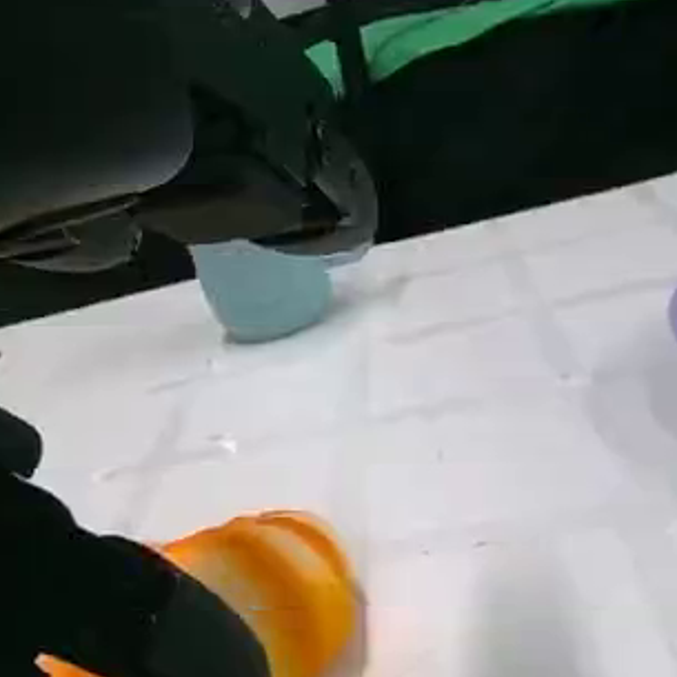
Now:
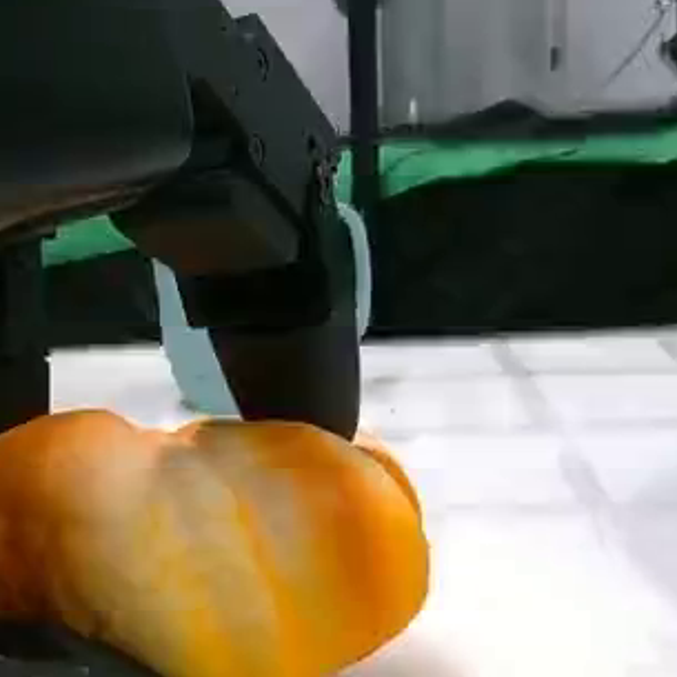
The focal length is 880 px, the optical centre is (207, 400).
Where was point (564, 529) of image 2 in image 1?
[542, 406]
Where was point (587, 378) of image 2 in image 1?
[570, 250]
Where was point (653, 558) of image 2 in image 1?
[609, 421]
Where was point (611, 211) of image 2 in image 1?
[593, 57]
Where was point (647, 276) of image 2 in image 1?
[636, 113]
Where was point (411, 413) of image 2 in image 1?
[419, 313]
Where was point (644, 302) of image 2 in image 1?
[637, 139]
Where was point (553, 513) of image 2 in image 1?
[534, 393]
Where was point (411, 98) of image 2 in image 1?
out of view
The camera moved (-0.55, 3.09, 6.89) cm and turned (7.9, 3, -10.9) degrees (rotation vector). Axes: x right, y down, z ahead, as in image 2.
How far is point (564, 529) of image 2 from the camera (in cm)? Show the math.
In image 1: (542, 406)
Lens distortion: small
With the camera's turn undone = (542, 406) rotated by (-7.9, -3, 10.9) degrees = (476, 585)
Parallax in x = 476 − 564 = -88 px
Pixels from centre = 476 − 207 = 269 px
Depth = (focal length × move right − pixels from centre × move ahead) ÷ parallax = (880 × (-0.55) − 269 × 6.89) ÷ (-88) = (-484 − 1853.41) ÷ (-88) = -2337.41 ÷ (-88) = 26.6 cm
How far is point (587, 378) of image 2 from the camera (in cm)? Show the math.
In image 1: (570, 250)
Lens distortion: small
With the camera's turn undone = (570, 250) rotated by (-7.9, -3, 10.9) degrees = (524, 438)
Parallax in x = 524 − 587 = -63 px
Pixels from centre = 524 − 207 = 317 px
Depth = (focal length × move right − pixels from centre × move ahead) ÷ parallax = (880 × (-0.55) − 317 × 6.89) ÷ (-63) = (-484 − 2184.13) ÷ (-63) = -2668.13 ÷ (-63) = 42.4 cm
